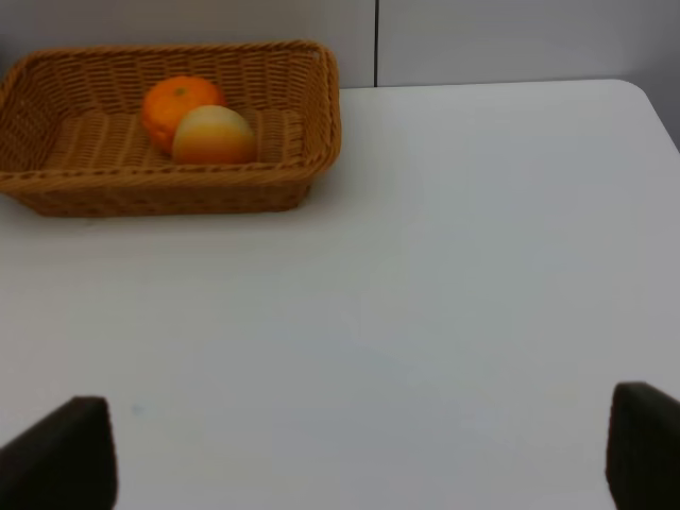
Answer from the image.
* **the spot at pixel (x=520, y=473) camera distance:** 38.8 centimeters
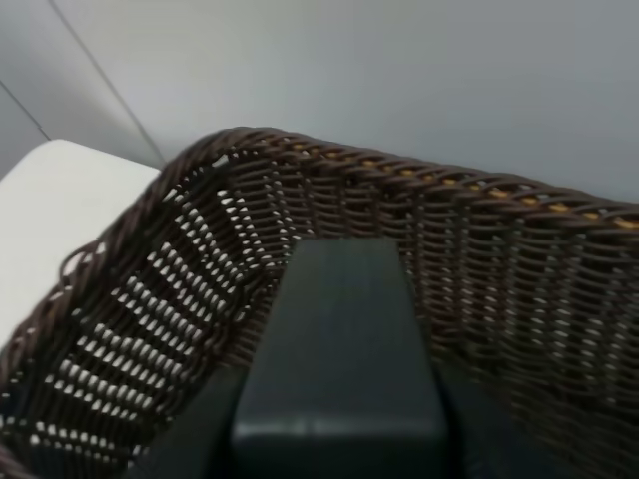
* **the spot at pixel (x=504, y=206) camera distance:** 24.2 centimeters
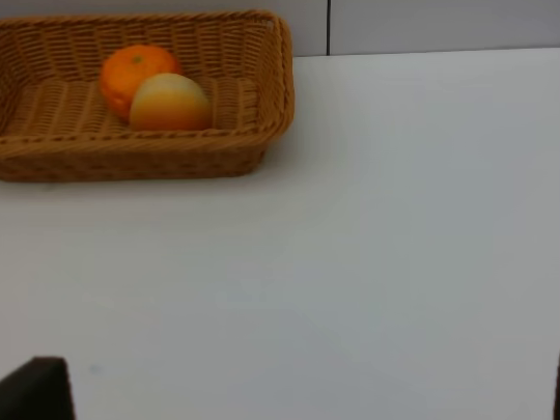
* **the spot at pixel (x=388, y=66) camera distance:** 66.6 centimeters
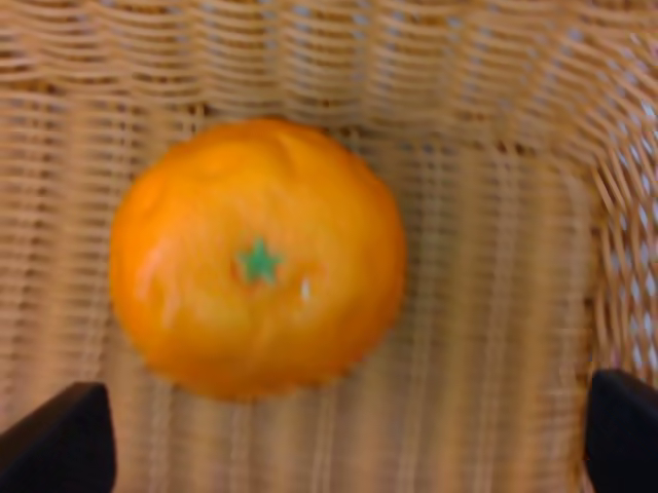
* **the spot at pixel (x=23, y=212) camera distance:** 19.5 centimeters
